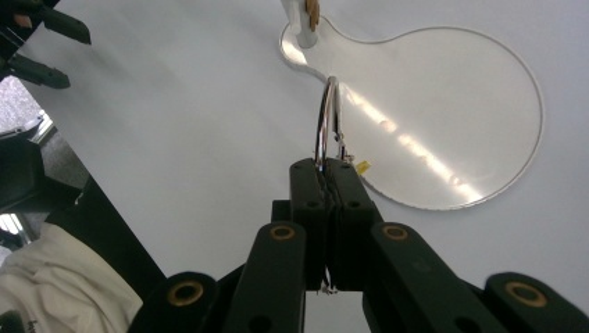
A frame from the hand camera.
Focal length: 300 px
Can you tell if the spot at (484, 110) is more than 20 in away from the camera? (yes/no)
No
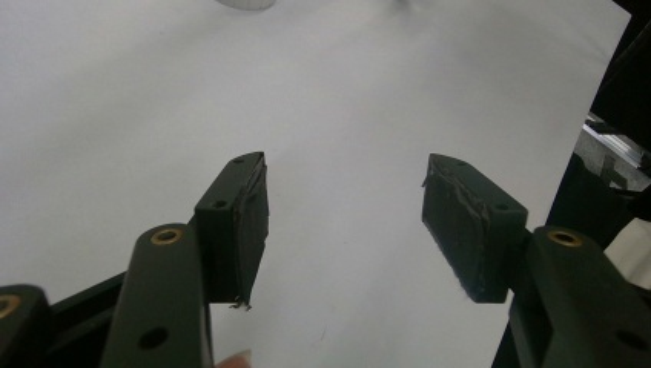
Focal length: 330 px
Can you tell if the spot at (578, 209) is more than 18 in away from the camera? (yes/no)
No
